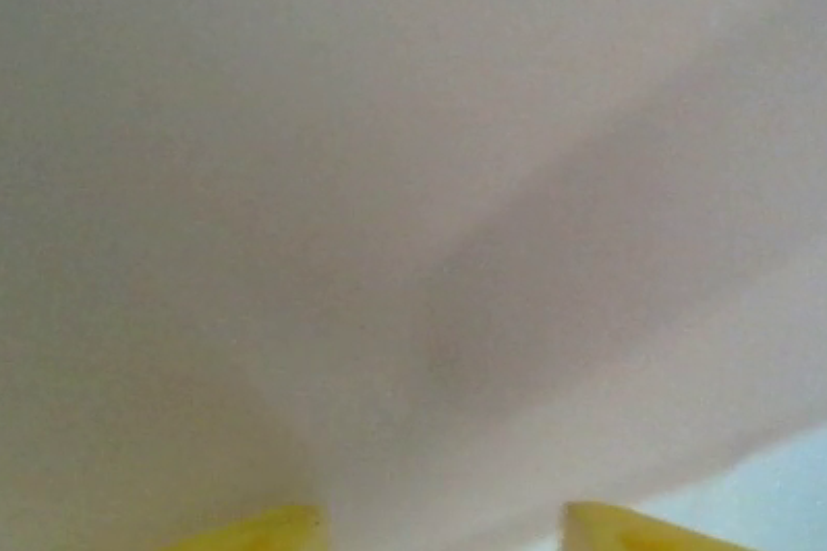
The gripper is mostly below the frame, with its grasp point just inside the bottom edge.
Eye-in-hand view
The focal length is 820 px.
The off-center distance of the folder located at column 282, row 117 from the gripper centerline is 0.016 meters left.
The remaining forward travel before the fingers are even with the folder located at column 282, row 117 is 0.008 meters.
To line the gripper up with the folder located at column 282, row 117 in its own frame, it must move 0.048 meters up.
